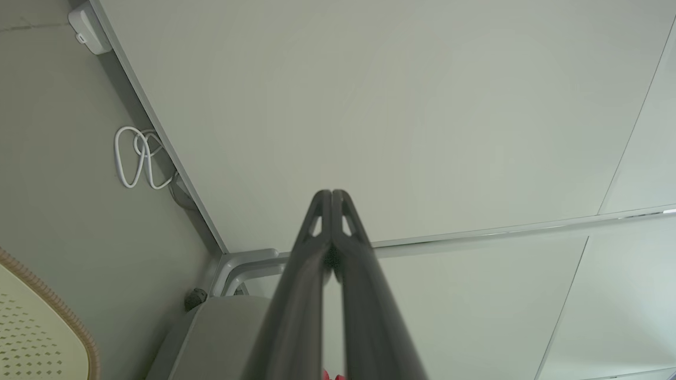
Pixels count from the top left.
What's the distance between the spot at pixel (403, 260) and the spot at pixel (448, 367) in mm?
roughly 755 mm
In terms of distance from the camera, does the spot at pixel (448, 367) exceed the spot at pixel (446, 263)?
Yes.
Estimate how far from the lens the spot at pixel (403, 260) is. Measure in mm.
I'd say 984 mm.
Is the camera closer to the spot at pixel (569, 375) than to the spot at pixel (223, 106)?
No.
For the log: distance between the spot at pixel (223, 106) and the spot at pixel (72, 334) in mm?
512 mm
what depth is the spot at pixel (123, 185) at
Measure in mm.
Roughly 681 mm from the viewpoint.
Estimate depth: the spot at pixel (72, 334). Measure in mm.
Around 377 mm.
